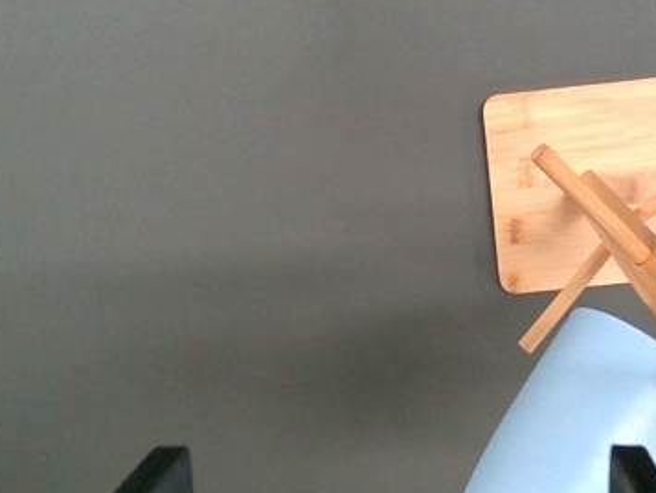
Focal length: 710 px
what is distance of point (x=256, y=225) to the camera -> approximately 0.599 m
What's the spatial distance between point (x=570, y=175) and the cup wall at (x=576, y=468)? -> approximately 0.124 m
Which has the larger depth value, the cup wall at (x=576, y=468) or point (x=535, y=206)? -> point (x=535, y=206)
